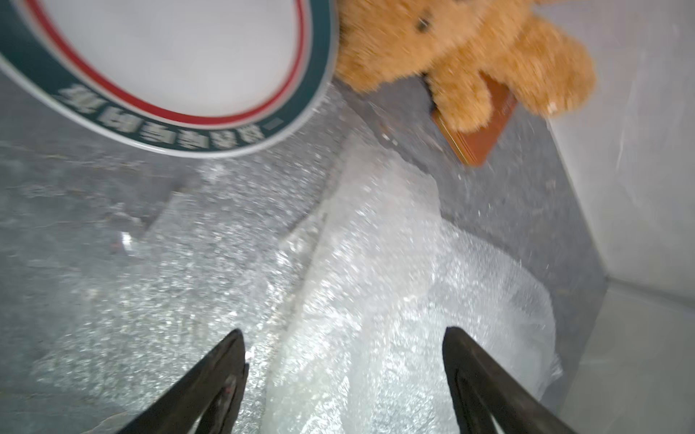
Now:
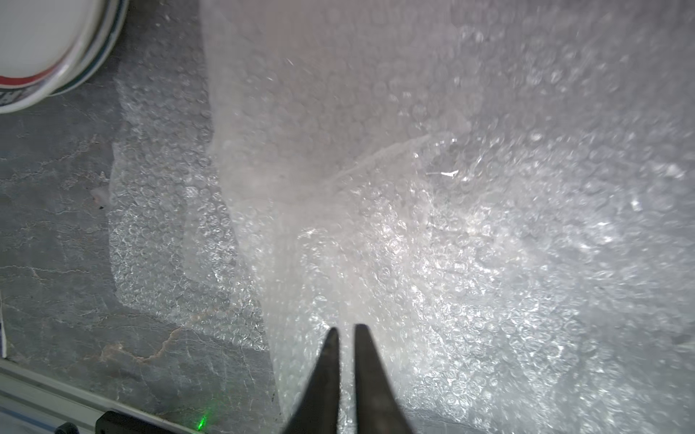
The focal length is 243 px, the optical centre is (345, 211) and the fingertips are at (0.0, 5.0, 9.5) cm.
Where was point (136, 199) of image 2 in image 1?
[169, 256]
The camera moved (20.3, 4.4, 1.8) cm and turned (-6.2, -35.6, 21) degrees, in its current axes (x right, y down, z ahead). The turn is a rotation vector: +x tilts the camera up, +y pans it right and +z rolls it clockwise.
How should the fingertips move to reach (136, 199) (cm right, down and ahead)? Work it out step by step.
Match in image 1: (169, 256)
Lens distortion: small
Without the rotation = (169, 256) rotated by (6.2, 35.6, -21) degrees = (359, 247)
Disparity in x = 359 - 136 = 223 px
Pixels from centre = 359 - 345 = 14 px
Depth = (focal length * move right - pixels from centre * move ahead) / disparity = (243 * 20.3 - 14 * 1.8) / 223 = (4932.9 - 25.2) / 223 = 4907.7 / 223 = 22.0 cm
Right of the camera = (x - centre x) * depth / focal length = (136 - 345) * 22.0 / 243 = -18.9 cm
Down from the camera = (y - centre y) * depth / focal length = (199 - 211) * 22.0 / 243 = -1.1 cm
Offset = (right, down, depth) - fingertips = (-18.9, -1.1, 22.0) - (0.0, 5.0, 9.5) = (-18.9, -6.1, 12.5) cm
Would the fingertips close on that exact spot? no
